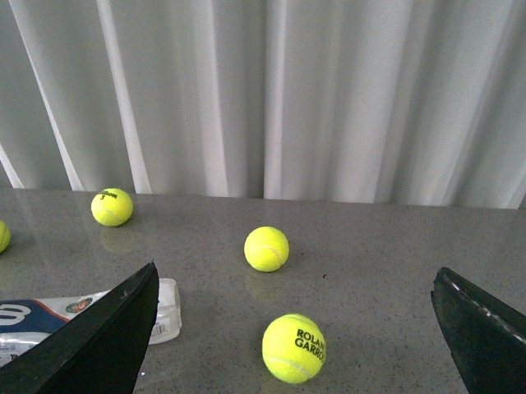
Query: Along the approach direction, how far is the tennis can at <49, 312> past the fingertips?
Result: approximately 16.6 centimeters
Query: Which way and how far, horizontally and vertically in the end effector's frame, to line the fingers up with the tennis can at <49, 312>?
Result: left: 23.9 centimeters, down: 21.0 centimeters
